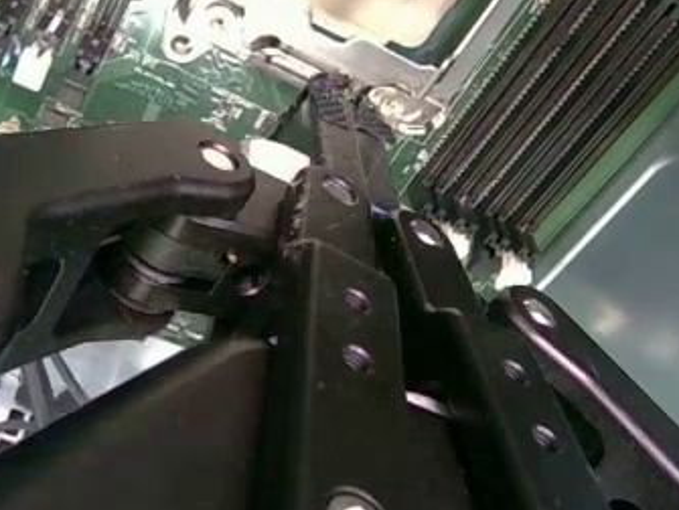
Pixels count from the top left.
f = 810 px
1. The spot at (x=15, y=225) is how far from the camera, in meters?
0.078 m
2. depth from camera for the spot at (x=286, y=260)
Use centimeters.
10.2 cm
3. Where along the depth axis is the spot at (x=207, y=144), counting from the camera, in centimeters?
11.5 cm
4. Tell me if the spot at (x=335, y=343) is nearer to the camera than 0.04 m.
no
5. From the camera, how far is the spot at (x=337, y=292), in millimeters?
93 mm
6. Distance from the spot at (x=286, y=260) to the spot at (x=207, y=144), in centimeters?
2.5 cm
